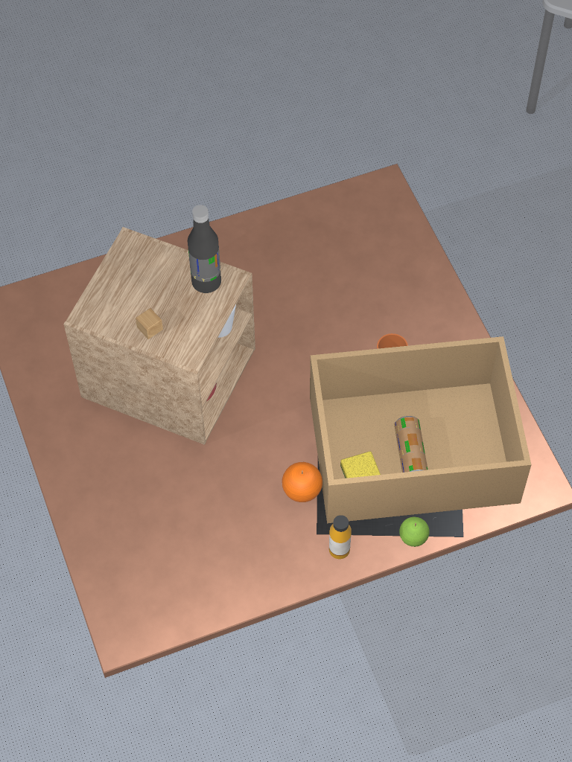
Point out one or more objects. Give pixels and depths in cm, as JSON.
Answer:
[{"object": "cube", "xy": [149, 323], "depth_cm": 299.6}, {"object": "can", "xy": [410, 444], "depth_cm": 315.8}]

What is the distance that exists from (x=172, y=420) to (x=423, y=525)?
1.856 feet

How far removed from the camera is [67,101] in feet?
15.46

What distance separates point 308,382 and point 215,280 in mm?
375

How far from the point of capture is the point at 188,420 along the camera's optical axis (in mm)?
3164

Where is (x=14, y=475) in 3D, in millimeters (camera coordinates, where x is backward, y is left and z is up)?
(-4051, 717, -249)

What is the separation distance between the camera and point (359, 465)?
3.17m

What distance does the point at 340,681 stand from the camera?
12.317 ft

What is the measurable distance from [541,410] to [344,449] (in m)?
1.09

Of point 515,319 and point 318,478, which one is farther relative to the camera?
point 515,319

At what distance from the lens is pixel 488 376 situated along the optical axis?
10.715 ft

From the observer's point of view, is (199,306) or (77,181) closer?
(199,306)

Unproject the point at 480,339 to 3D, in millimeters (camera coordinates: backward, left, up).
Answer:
(-3153, -400, 85)

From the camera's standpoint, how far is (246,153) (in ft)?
15.10

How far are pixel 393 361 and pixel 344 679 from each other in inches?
38.31

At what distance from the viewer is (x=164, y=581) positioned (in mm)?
3066

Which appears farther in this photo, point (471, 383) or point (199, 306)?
point (471, 383)

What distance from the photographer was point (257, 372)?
3.32 metres
